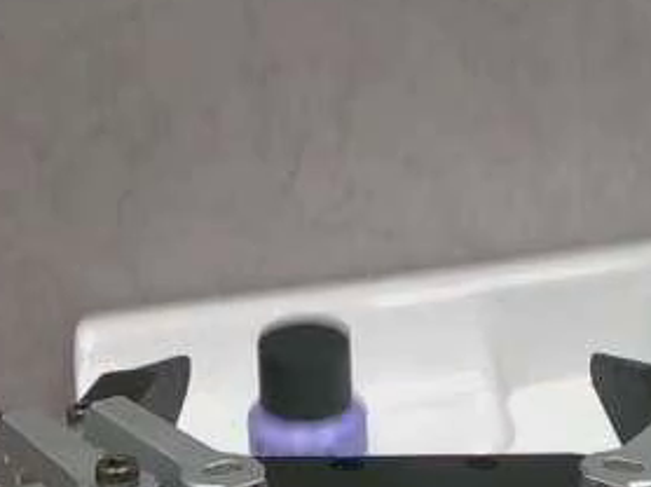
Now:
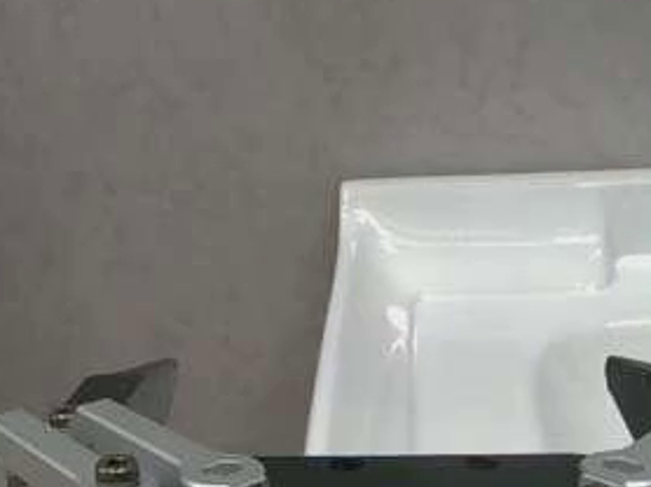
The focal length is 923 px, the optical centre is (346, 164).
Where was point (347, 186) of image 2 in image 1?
[88, 325]
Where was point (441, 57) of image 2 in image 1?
[225, 111]
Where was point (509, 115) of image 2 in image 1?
[335, 195]
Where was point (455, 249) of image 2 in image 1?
hidden
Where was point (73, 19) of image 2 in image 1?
out of view
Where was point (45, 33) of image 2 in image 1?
out of view
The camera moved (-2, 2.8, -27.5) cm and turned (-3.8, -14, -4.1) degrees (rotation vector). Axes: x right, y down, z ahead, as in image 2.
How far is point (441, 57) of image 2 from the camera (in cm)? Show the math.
Match in image 1: (225, 111)
Lens distortion: small
Without the rotation = (225, 111) rotated by (3.8, 14, 4.1) degrees = (458, 49)
Disparity in x = 458 - 441 = 17 px
Pixels from centre = 458 - 346 = 112 px
Depth = (focal length · move right - pixels from centre · move ahead) / disparity = (923 · (-2) - 112 · (-27.5)) / 17 = (-1846 - (-3080)) / 17 = 1234 / 17 = 72.6 cm
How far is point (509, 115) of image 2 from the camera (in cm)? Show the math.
Match in image 1: (335, 195)
Lens distortion: small
Without the rotation = (335, 195) rotated by (3.8, 14, 4.1) degrees = (564, 141)
Disparity in x = 564 - 509 = 55 px
Pixels from centre = 564 - 346 = 218 px
Depth = (focal length · move right - pixels from centre · move ahead) / disparity = (923 · (-2) - 218 · (-27.5)) / 55 = (-1846 - (-5995)) / 55 = 4149 / 55 = 75.4 cm
